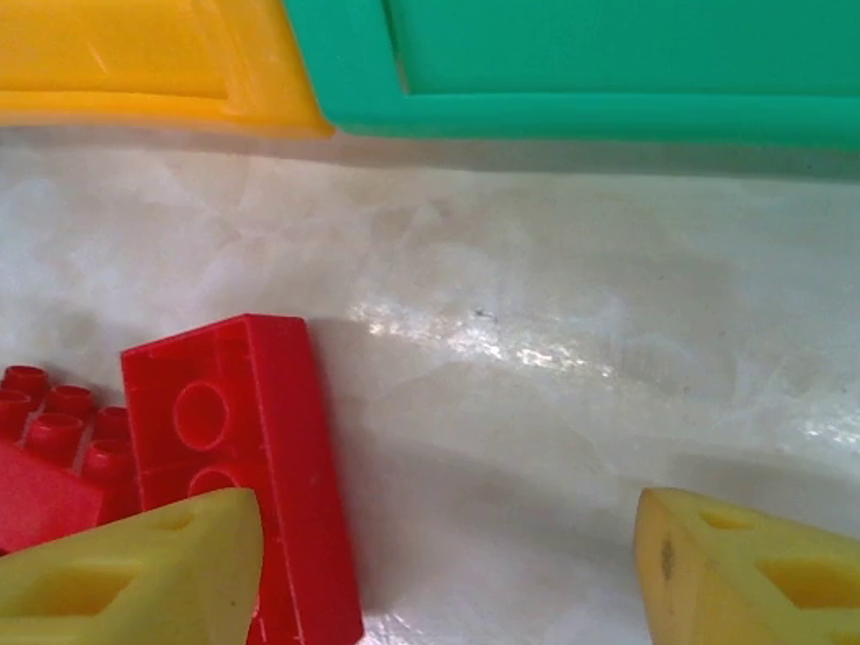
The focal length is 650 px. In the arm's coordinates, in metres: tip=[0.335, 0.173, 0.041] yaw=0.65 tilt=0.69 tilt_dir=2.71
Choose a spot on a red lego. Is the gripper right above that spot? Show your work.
Red lego: at (15, 471)
Spot straight below the gripper: (507, 485)
Offset right in the picture ~ -0.090 m
Offset up in the picture ~ 0.002 m
Picture right, in the arm's axes = (cos(yaw), sin(yaw)) = (cos(0.65), sin(0.65)) = (0.796, 0.605)
Picture up, in the arm's axes = (-sin(yaw), cos(yaw)) = (-0.605, 0.796)
Move = offset right * picture right + offset up * picture up = -0.090 * (0.796, 0.605) + 0.002 * (-0.605, 0.796) = (-0.073, -0.053) m
Goal = tip + move = (0.335, 0.173) + (-0.073, -0.053) = (0.262, 0.120) m
Distance to move = sqrt((-0.073)**2 + (-0.053)**2) = 0.090 m
Lined up (within 0.02 m)? 0.090 >= 0.02, so no
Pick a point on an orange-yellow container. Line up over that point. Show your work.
Orange-yellow container: at (27, 41)
Spot straight below the gripper: (507, 485)
Offset right in the picture ~ -0.079 m
Offset up in the picture ~ 0.083 m
Picture right, in the arm's axes = (cos(yaw), sin(yaw)) = (cos(0.65), sin(0.65)) = (0.796, 0.605)
Picture up, in the arm's axes = (-sin(yaw), cos(yaw)) = (-0.605, 0.796)
Move = offset right * picture right + offset up * picture up = -0.079 * (0.796, 0.605) + 0.083 * (-0.605, 0.796) = (-0.113, 0.018) m
Goal = tip + move = (0.335, 0.173) + (-0.113, 0.018) = (0.222, 0.191) m
Distance to move = sqrt((-0.113)**2 + 0.018**2) = 0.114 m
Lined up before moving (within 0.02 m)? 0.114 >= 0.02, so no
